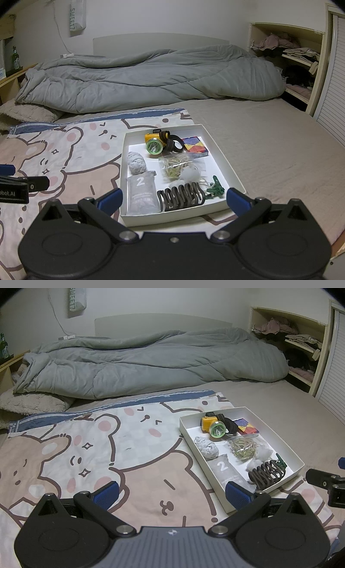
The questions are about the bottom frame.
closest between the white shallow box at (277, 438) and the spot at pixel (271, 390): white shallow box at (277, 438)
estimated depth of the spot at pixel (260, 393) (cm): 78.9
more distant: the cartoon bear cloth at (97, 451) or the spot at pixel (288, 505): cartoon bear cloth at (97, 451)
